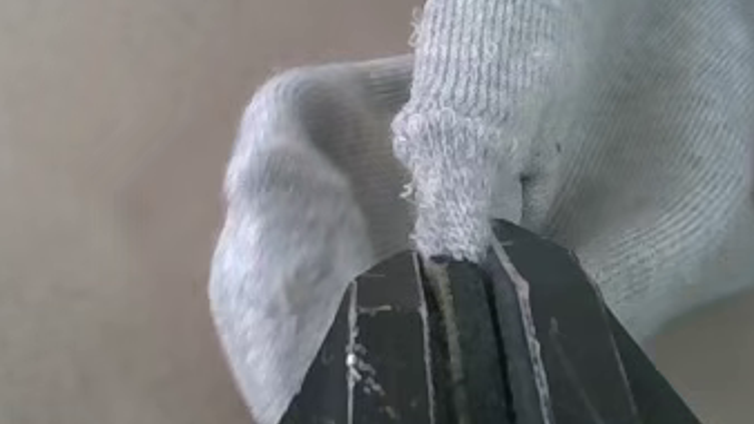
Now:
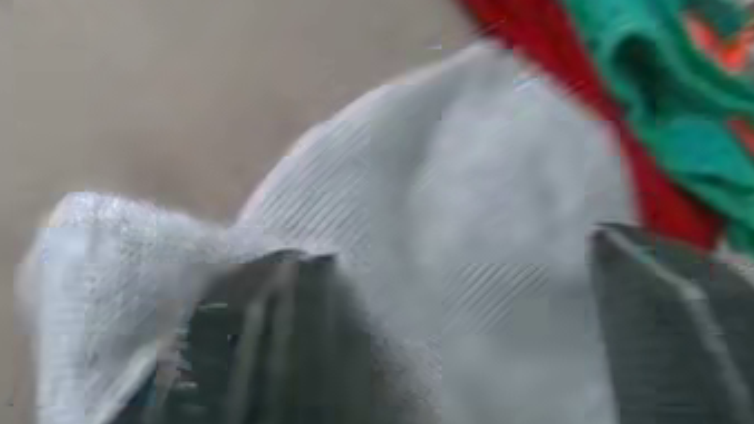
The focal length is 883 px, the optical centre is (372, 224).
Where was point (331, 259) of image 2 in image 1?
moved
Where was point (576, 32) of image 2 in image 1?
out of view
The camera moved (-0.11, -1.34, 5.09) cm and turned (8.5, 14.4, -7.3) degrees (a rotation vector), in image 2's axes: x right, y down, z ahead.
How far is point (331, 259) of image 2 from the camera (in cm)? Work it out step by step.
Same point in image 1: it moved, so can't triangulate
Depth by eye ≈ 8.8 cm
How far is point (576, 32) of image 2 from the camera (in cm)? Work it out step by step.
Same point in image 1: out of view, so can't triangulate
Depth by eye ≈ 41.0 cm
